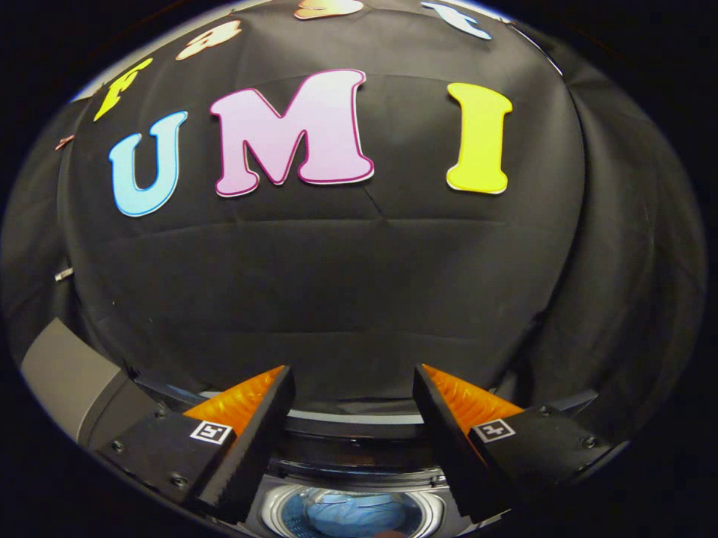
The camera sees the spot at (194, 198) at a depth of 497 millimetres.
Of the spot at (512, 335) and the spot at (315, 142), the one sitting further away is the spot at (512, 335).
In camera coordinates, the spot at (352, 172) has a depth of 488 millimetres.
